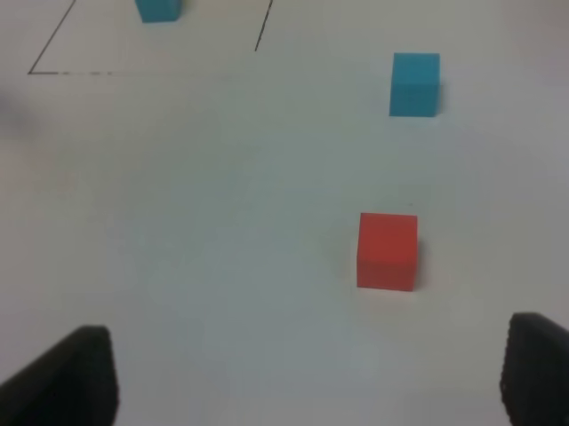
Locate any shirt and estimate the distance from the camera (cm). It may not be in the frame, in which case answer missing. missing
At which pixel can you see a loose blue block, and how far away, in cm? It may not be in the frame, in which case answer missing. x=414, y=82, 47 centimeters
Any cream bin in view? no
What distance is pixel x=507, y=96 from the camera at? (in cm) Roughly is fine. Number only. 51
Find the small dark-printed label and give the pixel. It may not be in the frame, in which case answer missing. missing
